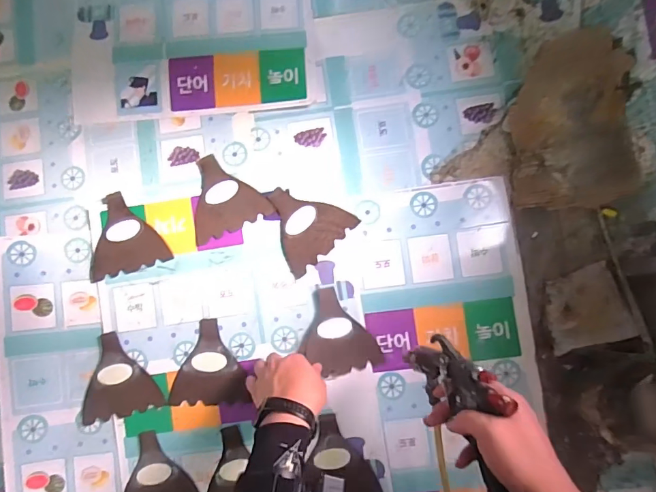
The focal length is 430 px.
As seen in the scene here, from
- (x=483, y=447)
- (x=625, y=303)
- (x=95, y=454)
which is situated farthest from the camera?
(x=625, y=303)

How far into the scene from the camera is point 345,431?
1.922ft

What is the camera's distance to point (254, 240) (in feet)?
2.030

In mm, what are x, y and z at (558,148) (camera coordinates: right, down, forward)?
(306, -128, 640)

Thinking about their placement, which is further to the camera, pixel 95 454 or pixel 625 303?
pixel 625 303

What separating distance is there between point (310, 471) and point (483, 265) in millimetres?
379

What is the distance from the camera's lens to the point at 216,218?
2.034 feet

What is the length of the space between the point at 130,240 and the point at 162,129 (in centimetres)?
17.6

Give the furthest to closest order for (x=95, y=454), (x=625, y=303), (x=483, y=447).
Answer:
(x=625, y=303)
(x=95, y=454)
(x=483, y=447)

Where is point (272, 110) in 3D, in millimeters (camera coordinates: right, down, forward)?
(-89, -202, 662)

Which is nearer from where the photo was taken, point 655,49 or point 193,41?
point 655,49

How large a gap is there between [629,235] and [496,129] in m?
0.227

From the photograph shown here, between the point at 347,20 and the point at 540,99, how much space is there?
301mm

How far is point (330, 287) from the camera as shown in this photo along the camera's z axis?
617 millimetres

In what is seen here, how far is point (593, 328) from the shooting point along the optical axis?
61.9 centimetres

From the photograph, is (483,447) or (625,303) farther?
(625,303)

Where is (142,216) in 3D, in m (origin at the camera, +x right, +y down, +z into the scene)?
(-0.280, -0.043, 0.615)

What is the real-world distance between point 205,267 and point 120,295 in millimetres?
132

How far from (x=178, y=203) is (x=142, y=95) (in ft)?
0.598

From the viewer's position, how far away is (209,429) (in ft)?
1.892

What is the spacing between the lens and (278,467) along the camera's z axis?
1.278 ft

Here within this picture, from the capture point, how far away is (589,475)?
589 mm

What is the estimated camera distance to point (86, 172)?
62.6 cm
